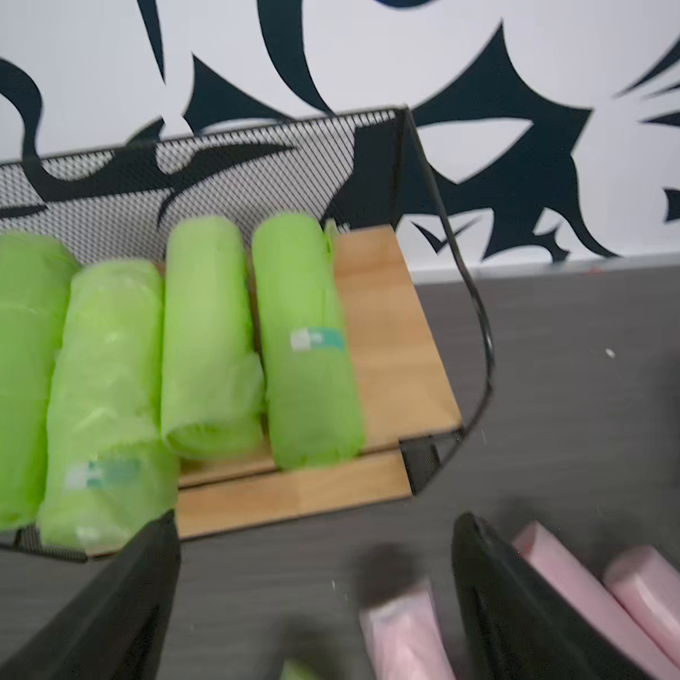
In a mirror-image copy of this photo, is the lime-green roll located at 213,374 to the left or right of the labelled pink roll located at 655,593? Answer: Right
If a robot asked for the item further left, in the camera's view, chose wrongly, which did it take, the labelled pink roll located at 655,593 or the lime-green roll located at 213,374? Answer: The labelled pink roll
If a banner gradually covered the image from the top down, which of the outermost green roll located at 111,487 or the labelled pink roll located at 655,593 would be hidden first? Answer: The outermost green roll
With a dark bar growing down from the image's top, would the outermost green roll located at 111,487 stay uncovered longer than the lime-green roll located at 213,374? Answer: Yes
